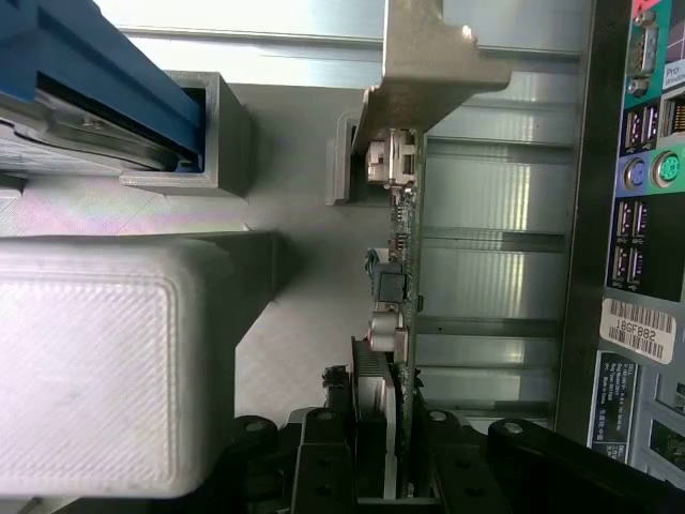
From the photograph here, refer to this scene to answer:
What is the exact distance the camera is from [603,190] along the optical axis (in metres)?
0.172

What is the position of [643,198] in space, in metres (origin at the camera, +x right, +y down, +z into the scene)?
(0.113, -0.024, 0.156)

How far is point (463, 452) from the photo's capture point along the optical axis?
0.089 metres

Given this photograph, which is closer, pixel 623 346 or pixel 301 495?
pixel 301 495

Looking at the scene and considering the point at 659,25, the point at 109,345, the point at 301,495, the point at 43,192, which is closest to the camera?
the point at 109,345

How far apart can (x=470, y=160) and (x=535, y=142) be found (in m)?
0.030

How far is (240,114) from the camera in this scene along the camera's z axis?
0.531ft

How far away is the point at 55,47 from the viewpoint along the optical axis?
0.067m

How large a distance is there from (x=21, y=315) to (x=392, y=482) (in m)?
0.101

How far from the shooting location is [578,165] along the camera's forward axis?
0.172m

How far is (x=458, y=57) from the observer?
7.5cm

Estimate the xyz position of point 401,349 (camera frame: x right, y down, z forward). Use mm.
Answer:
(17, 24, 117)

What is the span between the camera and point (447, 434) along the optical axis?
0.101m

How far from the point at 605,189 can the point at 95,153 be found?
183 mm

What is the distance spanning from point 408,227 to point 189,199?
0.350 feet

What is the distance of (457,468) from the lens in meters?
0.082

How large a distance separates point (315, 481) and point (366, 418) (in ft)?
0.130

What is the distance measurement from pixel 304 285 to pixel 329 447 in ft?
0.326

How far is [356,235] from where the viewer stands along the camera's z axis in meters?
0.183

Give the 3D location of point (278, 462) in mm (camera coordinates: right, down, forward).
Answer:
(-14, 46, 96)

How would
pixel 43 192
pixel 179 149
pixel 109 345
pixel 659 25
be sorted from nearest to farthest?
pixel 109 345 → pixel 179 149 → pixel 659 25 → pixel 43 192

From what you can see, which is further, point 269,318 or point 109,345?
point 269,318
